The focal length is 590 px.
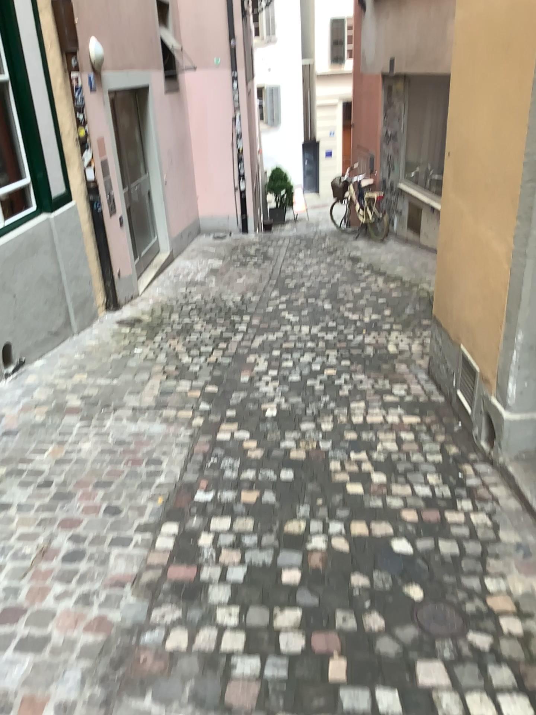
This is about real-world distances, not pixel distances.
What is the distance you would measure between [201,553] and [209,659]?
480mm

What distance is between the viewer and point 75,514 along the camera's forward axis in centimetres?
257

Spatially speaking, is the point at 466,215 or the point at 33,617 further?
the point at 466,215

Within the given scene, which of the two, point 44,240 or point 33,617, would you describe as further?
point 44,240

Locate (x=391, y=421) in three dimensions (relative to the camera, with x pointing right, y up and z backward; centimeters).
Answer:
(70, -41, -335)

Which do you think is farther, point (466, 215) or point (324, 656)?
point (466, 215)

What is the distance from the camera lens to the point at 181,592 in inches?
84.4

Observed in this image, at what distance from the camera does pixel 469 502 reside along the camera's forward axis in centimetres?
264

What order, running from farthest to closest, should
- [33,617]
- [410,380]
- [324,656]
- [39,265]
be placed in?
[39,265] > [410,380] > [33,617] > [324,656]

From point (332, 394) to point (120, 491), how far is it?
4.91 ft

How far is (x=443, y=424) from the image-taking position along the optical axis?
130 inches

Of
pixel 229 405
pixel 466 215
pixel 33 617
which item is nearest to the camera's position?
pixel 33 617

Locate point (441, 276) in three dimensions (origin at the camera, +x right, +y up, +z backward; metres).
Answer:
(1.09, 0.46, -3.70)

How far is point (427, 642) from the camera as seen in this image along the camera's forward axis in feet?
6.30

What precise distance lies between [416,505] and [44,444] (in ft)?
6.40

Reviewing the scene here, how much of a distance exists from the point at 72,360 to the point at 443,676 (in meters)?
3.31

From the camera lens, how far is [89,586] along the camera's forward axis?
216 cm

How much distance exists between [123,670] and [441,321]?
9.11ft

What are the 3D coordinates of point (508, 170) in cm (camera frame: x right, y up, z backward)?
(104, 77, -254)

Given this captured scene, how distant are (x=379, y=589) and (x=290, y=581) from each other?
325 mm

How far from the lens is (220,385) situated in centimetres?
385

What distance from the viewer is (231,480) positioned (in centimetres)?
278

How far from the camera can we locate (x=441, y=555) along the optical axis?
7.57 ft
